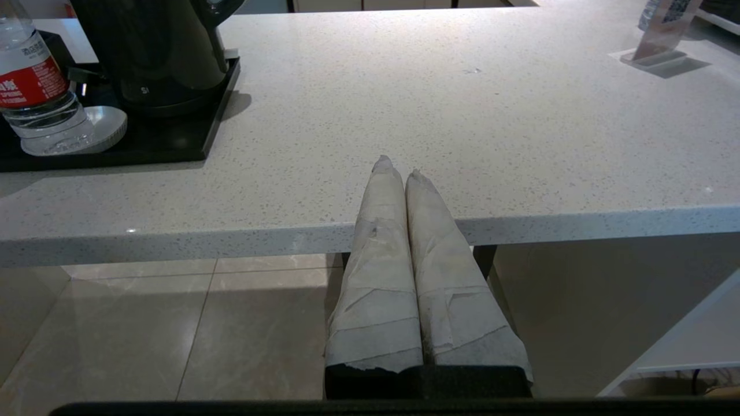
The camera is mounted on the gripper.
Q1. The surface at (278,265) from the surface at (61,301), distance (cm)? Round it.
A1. 71 centimeters

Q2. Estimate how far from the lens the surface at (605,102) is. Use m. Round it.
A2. 0.47 meters

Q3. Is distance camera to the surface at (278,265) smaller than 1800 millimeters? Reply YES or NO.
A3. YES

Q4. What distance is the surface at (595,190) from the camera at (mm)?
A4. 358 millimeters

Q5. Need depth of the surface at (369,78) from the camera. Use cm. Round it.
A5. 51 centimeters

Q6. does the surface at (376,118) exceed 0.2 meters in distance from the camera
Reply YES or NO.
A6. YES

